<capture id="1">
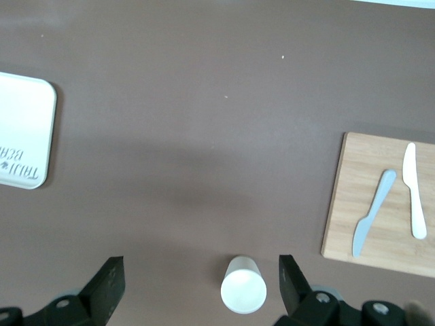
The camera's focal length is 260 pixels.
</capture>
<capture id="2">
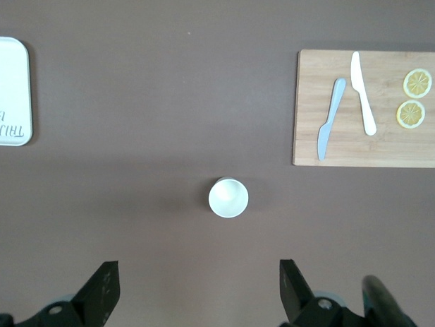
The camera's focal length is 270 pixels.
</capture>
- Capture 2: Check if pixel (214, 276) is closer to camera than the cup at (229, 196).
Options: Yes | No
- No
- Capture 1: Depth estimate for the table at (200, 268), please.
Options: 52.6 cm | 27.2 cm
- 52.6 cm
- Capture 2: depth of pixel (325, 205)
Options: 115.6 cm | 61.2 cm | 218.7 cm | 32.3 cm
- 61.2 cm
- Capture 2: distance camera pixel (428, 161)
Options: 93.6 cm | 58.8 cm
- 58.8 cm
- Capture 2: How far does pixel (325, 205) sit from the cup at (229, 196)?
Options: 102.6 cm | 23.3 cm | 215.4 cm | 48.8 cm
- 23.3 cm
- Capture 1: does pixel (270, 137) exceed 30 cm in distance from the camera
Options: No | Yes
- Yes
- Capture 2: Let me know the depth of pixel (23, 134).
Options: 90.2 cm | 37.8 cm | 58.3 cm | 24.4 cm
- 58.3 cm
